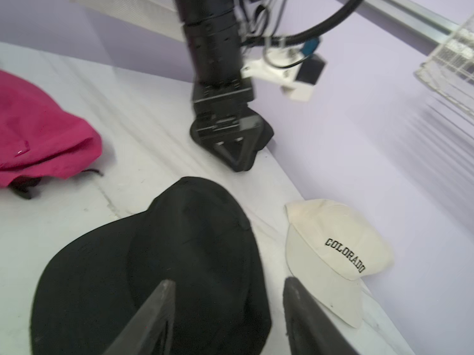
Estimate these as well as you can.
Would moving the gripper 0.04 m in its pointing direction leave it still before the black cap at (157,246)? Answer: Yes
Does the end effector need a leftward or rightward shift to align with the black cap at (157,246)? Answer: Left
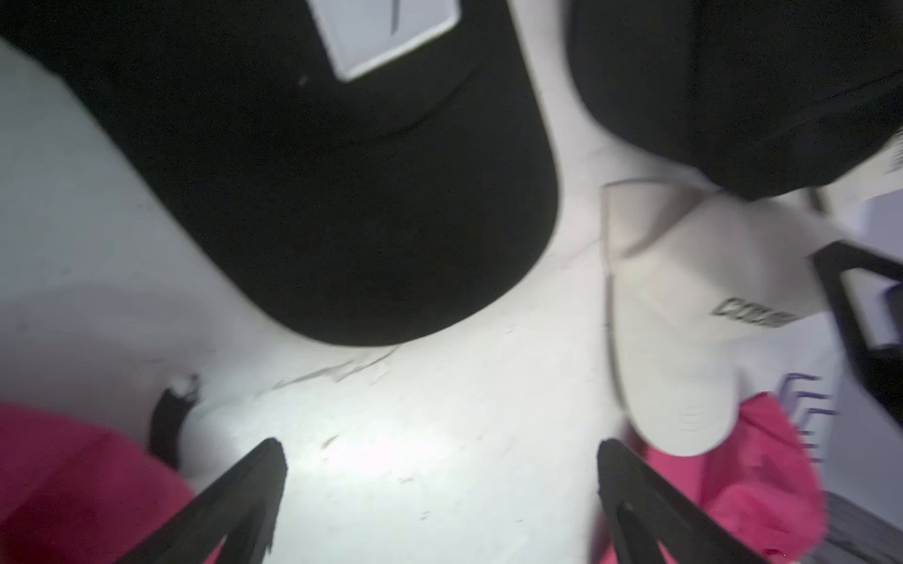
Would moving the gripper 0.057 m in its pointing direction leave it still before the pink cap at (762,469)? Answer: Yes
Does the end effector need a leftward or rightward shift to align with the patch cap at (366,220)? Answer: Left
